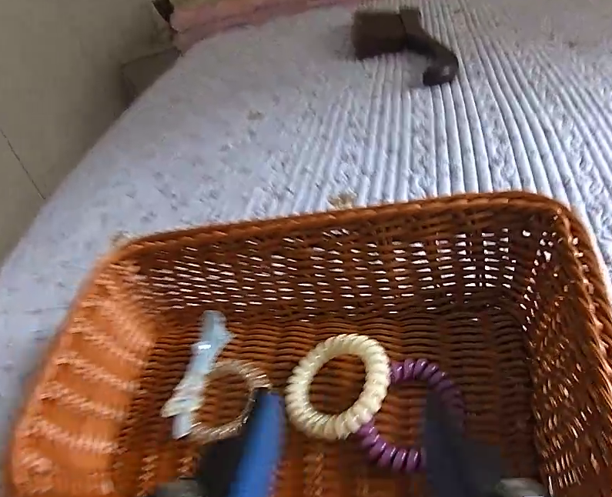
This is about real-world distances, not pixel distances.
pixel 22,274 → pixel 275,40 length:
0.58 m
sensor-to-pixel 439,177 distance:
0.36 m
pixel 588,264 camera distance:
0.18 m
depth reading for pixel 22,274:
0.46 m
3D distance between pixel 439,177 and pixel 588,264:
0.19 m
